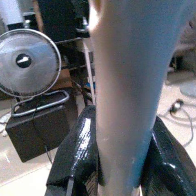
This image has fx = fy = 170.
(1) Do you think the point at (144, 162) or the point at (4, 41) is closer to the camera?
Solution: I'd say the point at (144, 162).
(2) Tell me the distance between the camera and the point at (23, 95).
Solution: That's 98.9 cm.
(3) Which is nearer to the camera, would you say: the point at (20, 161) or the point at (97, 156)?
Solution: That's the point at (97, 156).
(4) i need the depth for the point at (21, 169)
Solution: 99.1 cm, roughly.
(5) If you measured straight from the point at (144, 162) to the point at (97, 156) with a ruler, what would you get?
Solution: 1.8 cm
(6) What's the z-distance of the point at (42, 90) from the camera?
Solution: The depth is 101.2 cm.
